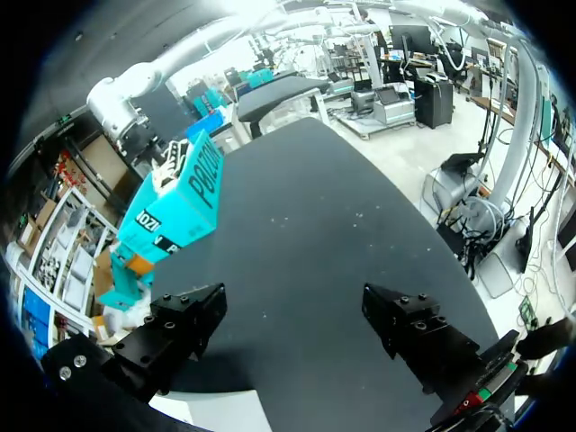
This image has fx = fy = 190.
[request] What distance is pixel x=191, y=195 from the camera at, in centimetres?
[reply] Depth: 38.5 cm.
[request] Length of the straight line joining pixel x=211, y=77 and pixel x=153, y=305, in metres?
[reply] About 5.830 m.
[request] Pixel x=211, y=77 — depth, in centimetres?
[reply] 372.1 cm or so.
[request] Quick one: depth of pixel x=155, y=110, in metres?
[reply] Roughly 1.175 m from the viewpoint.
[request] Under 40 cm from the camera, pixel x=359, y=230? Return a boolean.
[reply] True
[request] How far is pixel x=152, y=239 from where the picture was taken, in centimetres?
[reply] 40.6 cm from the camera.
